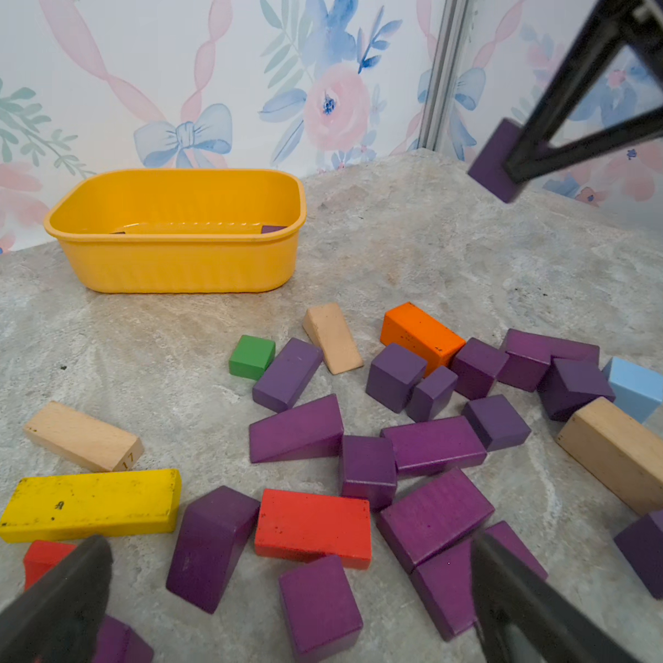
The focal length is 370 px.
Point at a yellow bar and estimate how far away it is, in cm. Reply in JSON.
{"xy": [90, 504], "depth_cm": 20.4}
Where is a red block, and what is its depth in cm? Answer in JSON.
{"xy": [311, 525], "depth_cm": 19.7}
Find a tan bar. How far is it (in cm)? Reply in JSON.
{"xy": [82, 437], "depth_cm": 23.5}
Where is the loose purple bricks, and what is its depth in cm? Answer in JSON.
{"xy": [211, 546], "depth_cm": 18.2}
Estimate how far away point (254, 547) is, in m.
0.193
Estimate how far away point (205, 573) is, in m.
0.182
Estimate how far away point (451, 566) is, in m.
0.183
